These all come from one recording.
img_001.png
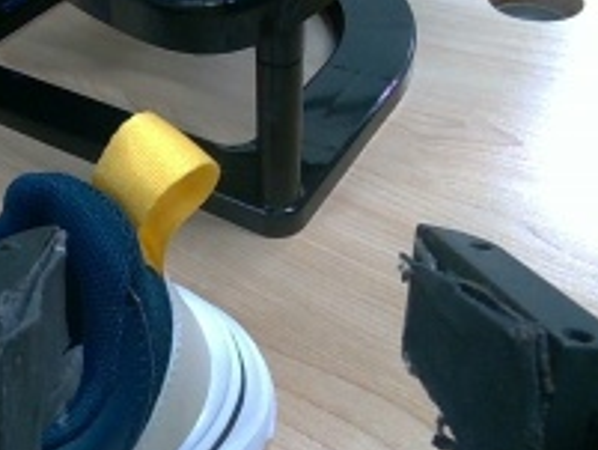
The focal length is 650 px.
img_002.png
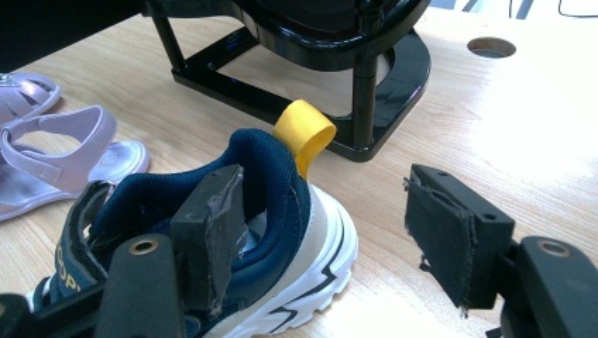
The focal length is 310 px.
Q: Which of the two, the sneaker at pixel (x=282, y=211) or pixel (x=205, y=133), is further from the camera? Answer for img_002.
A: pixel (x=205, y=133)
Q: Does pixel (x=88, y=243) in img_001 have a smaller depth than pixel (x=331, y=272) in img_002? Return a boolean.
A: true
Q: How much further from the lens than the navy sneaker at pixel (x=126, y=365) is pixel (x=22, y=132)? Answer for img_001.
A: approximately 18.0 cm
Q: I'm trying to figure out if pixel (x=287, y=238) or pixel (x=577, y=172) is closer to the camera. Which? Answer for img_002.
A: pixel (x=287, y=238)
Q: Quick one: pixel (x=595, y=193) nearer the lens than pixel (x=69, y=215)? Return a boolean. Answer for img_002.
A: false
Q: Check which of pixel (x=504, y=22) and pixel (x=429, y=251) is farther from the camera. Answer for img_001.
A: pixel (x=504, y=22)
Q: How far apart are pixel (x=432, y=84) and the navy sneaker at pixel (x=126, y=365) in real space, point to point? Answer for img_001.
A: approximately 25.4 cm
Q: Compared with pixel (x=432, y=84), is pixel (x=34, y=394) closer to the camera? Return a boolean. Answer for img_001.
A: true
